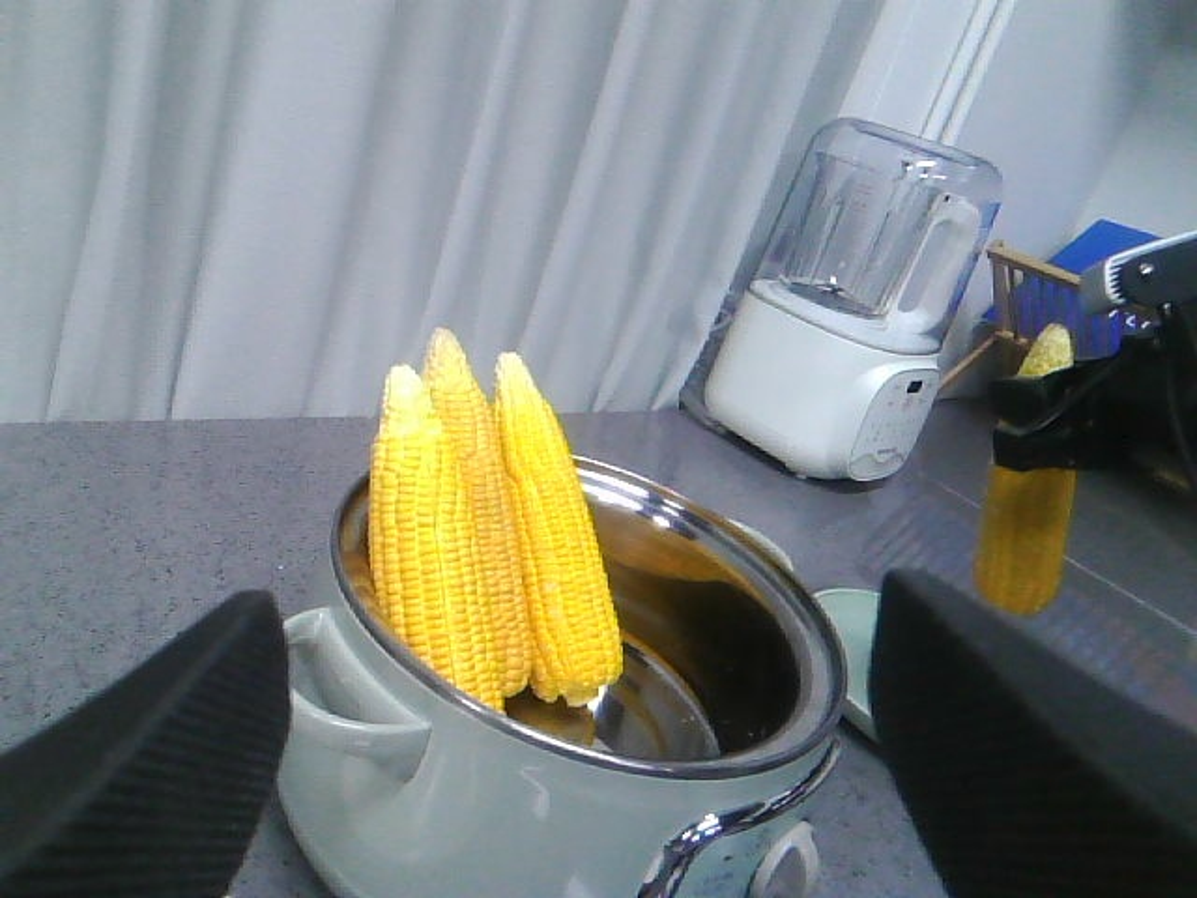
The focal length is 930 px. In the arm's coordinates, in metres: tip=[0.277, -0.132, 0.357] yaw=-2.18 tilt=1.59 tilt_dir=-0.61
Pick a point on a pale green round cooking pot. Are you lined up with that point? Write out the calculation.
Pale green round cooking pot: pixel (663, 790)
Going straight down, the gripper lands: below the picture
Gap right in the picture ~ 0.080 m
Gap up in the picture ~ 0.147 m
Picture right, in the arm's axes = (cos(yaw), sin(yaw)) = (cos(-2.18), sin(-2.18)) = (-0.572, -0.820)
Picture up, in the arm's axes = (-sin(yaw), cos(yaw)) = (0.820, -0.572)
Move = gap right * picture right + gap up * picture up = 0.080 * (-0.572, -0.820) + 0.147 * (0.820, -0.572) = (0.075, -0.150) m
Goal = tip + move = (0.277, -0.132) + (0.075, -0.150) = (0.352, -0.282) m
Distance to move = sqrt(0.075**2 + (-0.150)**2) = 0.168 m
Lined up (within 0.02 m)? 0.168 >= 0.02, so no
